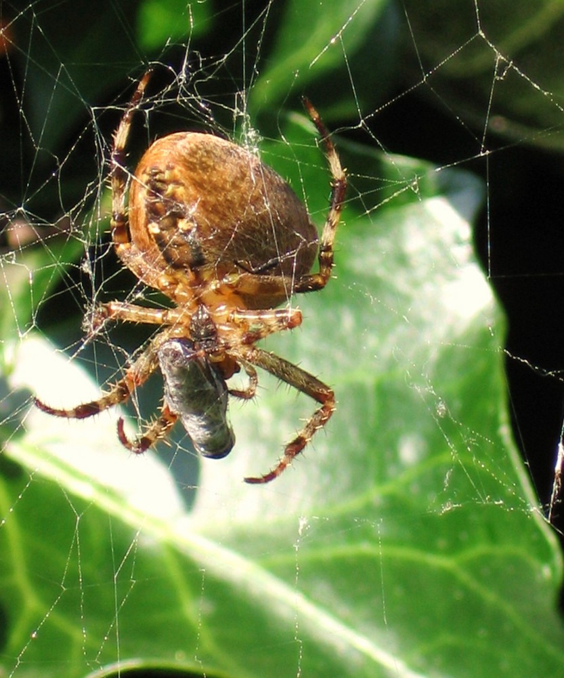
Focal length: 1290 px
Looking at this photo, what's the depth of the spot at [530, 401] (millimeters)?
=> The range from the camera to the spot at [530, 401] is 87 mm.
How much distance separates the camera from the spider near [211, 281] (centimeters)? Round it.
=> The spider near [211, 281] lies at roughly 8 cm from the camera.
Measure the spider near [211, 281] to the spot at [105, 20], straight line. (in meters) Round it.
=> The actual distance between the spider near [211, 281] and the spot at [105, 20] is close to 0.02 m.
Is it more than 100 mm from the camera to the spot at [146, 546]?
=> no
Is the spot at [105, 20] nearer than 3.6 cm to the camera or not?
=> no
